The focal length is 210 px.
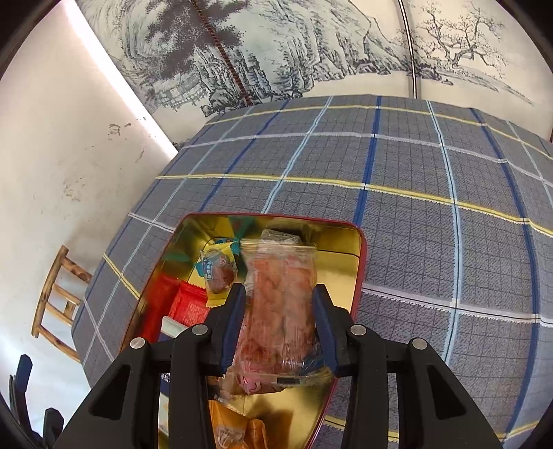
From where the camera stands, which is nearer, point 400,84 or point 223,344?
point 223,344

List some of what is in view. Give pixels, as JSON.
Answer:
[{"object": "clear orange snack packet", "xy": [280, 296]}]

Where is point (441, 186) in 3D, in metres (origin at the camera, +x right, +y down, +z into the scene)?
(0.181, -0.053, 0.179)

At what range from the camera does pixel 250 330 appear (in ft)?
0.329

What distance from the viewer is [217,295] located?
166mm

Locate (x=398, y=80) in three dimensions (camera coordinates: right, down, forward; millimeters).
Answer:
(304, -387, 364)

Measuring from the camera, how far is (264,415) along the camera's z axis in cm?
12.1

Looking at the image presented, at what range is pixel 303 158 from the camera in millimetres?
277

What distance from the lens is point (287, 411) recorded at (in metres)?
0.120

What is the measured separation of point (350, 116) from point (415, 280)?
0.957 feet

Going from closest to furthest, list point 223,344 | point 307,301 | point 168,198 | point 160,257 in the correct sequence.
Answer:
1. point 223,344
2. point 307,301
3. point 160,257
4. point 168,198

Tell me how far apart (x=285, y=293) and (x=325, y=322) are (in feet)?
0.104

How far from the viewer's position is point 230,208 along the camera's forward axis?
268 mm

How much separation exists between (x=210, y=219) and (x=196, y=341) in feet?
0.474

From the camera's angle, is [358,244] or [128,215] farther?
[128,215]

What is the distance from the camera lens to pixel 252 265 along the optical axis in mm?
123

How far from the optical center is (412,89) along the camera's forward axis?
1.195ft

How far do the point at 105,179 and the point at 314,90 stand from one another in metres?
0.888
